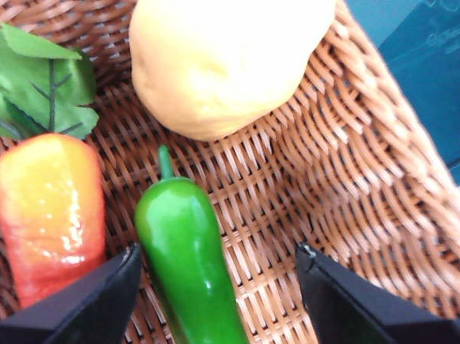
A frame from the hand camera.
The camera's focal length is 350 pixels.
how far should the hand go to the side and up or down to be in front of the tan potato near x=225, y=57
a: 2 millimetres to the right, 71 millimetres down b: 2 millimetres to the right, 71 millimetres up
b: 2 millimetres to the right, 71 millimetres up

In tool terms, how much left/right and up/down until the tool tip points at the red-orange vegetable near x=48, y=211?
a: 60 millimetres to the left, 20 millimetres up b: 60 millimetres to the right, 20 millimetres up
a: 60 millimetres to the left, 20 millimetres up

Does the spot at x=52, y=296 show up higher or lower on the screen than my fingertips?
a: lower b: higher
a: lower

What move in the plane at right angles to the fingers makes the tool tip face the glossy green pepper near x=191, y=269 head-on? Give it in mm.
10 millimetres to the left, 3 millimetres down.

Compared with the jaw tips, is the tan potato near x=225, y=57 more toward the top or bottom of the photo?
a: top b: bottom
a: top

